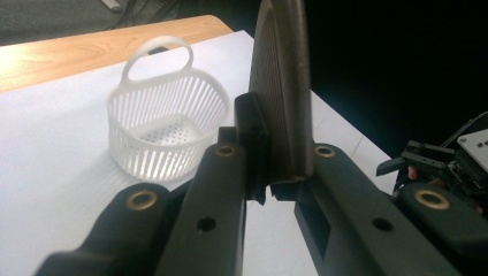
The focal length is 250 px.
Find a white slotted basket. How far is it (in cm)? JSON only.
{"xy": [168, 108], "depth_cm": 34.7}
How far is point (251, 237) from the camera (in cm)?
31.7
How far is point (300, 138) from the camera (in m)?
0.071
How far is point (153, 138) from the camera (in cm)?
33.7
